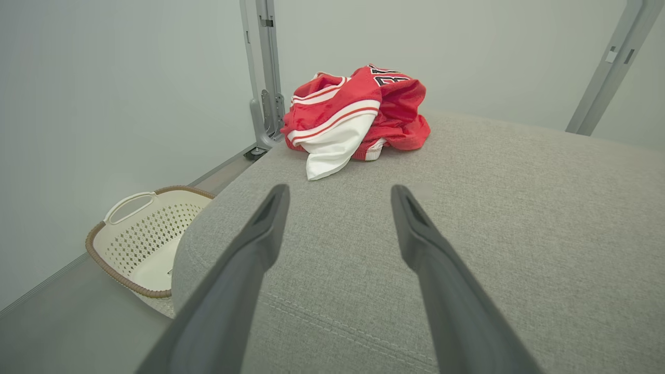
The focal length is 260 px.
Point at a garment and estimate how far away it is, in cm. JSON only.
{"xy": [351, 116], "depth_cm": 29.8}
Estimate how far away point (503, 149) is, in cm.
35.4
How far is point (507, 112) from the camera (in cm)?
65.7
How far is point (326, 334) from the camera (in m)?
0.18
